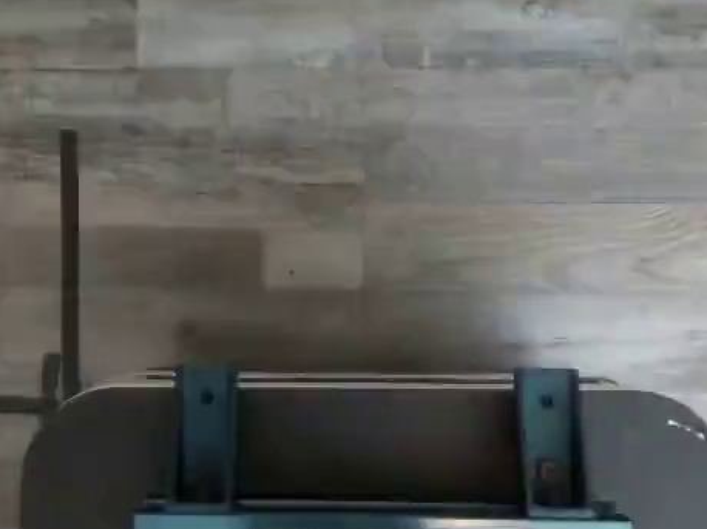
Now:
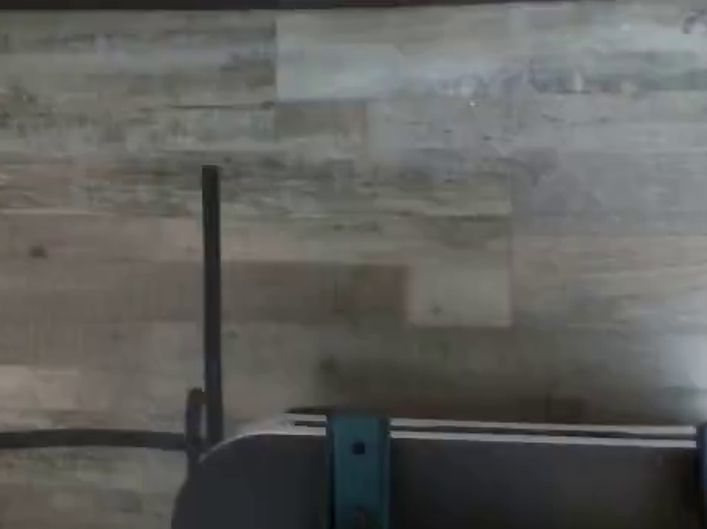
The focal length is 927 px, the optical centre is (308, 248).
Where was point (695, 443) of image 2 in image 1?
[513, 385]
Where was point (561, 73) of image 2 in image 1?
[411, 48]
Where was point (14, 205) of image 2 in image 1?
out of view
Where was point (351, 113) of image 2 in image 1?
[210, 81]
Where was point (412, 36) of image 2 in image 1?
[271, 7]
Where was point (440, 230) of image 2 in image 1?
[297, 197]
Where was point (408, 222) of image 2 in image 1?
[266, 189]
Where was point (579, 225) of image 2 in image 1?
[426, 194]
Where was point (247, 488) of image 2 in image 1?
[98, 439]
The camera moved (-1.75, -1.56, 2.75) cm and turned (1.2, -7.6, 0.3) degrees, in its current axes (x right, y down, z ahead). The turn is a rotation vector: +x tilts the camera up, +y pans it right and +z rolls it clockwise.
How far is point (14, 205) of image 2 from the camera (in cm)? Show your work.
Same point in image 1: out of view, so can't triangulate
Estimated depth ≈ 103.1 cm
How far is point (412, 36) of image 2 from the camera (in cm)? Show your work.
Same point in image 1: (271, 7)
Lens distortion: small
With the camera's turn undone = (271, 7) rotated by (-1.2, 7.6, -0.3) degrees = (393, 27)
Parallax in x = 393 − 412 = -19 px
Pixels from centre = 393 − 308 = 85 px
Depth = (focal length × move right − pixels from centre × move ahead) / parallax = (927 × (-1.75) − 85 × 2.75) / (-19) = (-1622.25 − 233.75) / (-19) = -1856 / (-19) = 97.7 cm
